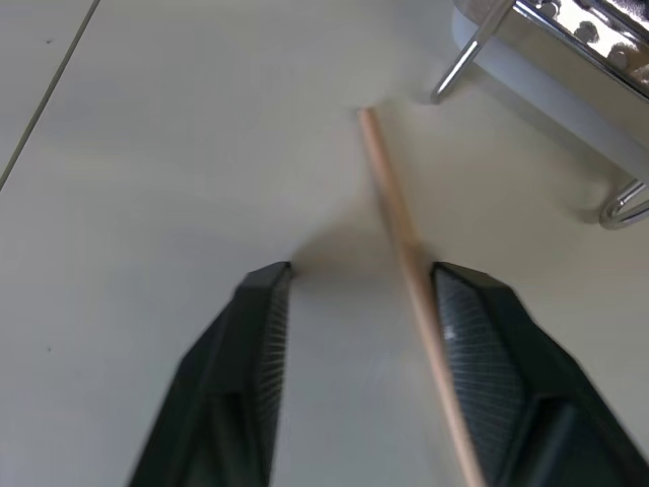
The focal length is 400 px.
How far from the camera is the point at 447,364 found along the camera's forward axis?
0.303 feet

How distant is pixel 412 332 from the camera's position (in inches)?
3.74

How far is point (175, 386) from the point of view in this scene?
2.55 inches

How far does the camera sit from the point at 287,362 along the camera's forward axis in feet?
0.30

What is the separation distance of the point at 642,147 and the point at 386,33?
0.07 m

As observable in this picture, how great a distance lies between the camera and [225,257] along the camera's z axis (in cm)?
10.0

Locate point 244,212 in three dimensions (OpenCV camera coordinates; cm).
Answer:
(-2.1, -0.9, 10.2)

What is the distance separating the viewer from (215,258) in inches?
3.94

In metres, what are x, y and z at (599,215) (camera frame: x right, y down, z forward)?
(0.072, -0.008, 0.103)

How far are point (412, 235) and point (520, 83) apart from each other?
0.150 feet

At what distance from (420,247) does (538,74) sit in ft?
0.15

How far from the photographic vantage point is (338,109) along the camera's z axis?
10.7cm

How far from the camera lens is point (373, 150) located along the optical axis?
4.07 inches

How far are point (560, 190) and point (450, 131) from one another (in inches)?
1.28

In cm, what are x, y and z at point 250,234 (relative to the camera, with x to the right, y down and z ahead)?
(-1.9, -0.3, 10.1)

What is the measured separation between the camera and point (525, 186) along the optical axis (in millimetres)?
104

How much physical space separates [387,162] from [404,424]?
0.208 feet
